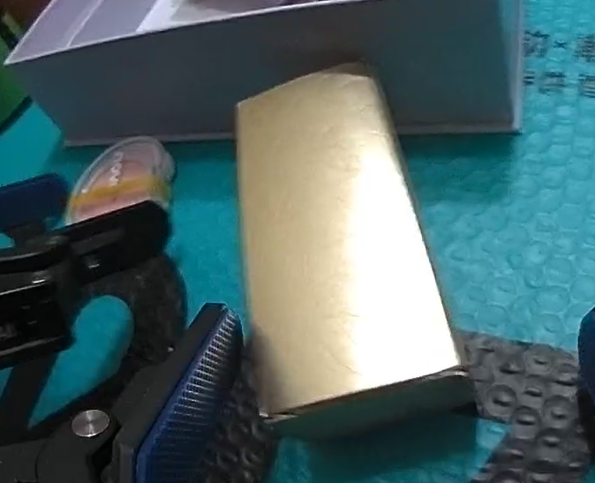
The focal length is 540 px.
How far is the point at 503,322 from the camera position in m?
0.141

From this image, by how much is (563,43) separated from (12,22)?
32.5 cm

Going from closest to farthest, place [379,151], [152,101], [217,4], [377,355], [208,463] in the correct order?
[377,355] → [379,151] → [208,463] → [152,101] → [217,4]

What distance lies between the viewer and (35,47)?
0.239 meters

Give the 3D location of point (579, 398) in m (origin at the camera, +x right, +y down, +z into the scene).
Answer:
(0.069, 0.043, 0.122)

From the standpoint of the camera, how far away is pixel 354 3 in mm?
143

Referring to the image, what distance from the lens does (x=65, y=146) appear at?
27.0 cm

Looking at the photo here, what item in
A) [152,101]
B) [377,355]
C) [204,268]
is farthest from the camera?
[152,101]

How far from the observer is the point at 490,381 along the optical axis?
0.135 meters

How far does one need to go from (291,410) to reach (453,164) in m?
0.100

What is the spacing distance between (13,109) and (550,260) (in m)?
0.319

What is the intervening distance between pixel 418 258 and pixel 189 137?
0.140 metres

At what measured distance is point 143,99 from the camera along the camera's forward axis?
214mm

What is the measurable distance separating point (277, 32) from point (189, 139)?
82 millimetres

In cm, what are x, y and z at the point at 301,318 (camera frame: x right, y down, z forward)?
(0.1, 1.7, 12.3)

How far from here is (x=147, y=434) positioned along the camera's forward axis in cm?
8.0

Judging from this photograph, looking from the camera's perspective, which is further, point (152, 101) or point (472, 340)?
point (152, 101)

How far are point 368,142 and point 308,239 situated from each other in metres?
0.030

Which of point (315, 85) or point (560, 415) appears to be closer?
point (560, 415)

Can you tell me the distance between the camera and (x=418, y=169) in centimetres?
17.7

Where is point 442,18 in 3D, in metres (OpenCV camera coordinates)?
(0.039, -0.062, 0.138)

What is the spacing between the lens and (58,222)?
0.239m

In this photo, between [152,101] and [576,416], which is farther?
[152,101]
